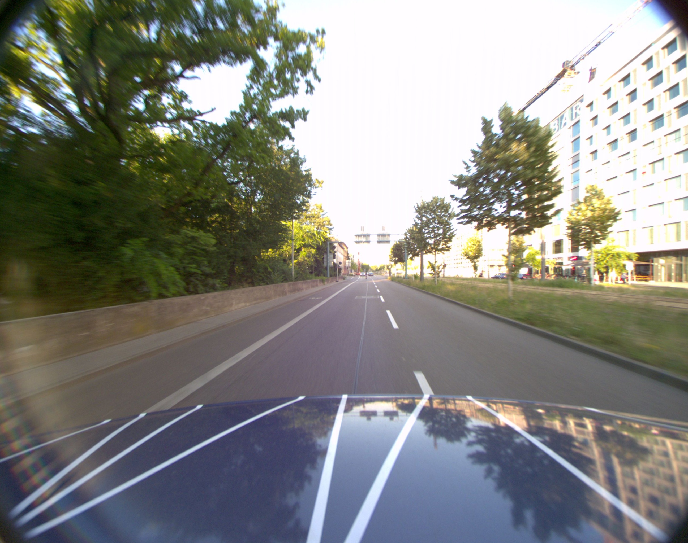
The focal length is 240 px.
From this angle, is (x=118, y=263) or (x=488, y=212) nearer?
(x=118, y=263)

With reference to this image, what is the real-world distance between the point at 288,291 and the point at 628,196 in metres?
49.6

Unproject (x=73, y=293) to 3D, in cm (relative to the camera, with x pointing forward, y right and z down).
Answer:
(555, -625, 43)

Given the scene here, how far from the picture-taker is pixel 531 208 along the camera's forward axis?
8.61m

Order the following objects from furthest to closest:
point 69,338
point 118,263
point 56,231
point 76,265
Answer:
point 118,263 → point 76,265 → point 56,231 → point 69,338

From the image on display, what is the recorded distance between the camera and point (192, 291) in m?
8.90

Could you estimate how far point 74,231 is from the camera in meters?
5.99

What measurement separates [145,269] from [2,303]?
2299 millimetres

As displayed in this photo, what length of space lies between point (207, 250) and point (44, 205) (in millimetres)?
5016

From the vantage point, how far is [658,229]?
31.1m

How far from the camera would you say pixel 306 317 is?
9.31 m

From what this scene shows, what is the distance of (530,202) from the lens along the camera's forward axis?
8954 mm

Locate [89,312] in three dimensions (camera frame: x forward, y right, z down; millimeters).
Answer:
(5601, -5935, 883)

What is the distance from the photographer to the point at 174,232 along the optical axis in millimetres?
10122

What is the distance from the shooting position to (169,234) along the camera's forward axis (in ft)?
32.7

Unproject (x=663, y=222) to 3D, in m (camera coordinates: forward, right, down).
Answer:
(30.61, 40.27, -6.61)

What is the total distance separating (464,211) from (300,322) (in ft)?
24.4

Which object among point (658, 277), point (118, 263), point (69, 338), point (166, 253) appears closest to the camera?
point (69, 338)

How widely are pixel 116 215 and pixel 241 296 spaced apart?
5113 mm

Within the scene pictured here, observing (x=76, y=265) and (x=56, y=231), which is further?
(x=76, y=265)

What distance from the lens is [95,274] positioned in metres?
5.44

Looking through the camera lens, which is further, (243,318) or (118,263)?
(243,318)

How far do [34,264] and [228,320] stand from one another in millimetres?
4635
